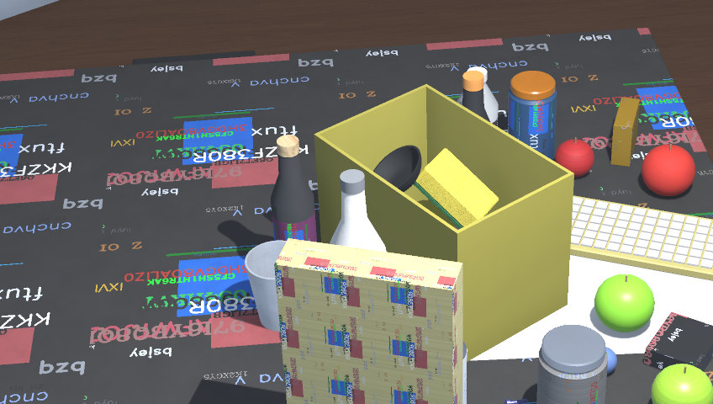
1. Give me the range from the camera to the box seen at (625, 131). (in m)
~2.34 m
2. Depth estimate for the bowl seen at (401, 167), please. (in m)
~2.09 m
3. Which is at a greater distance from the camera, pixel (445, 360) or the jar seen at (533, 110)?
the jar seen at (533, 110)
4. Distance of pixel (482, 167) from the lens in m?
~2.13 m
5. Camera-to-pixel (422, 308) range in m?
~1.71 m
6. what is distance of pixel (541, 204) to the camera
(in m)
~1.96 m
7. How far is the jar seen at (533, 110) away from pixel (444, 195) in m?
~0.32 m
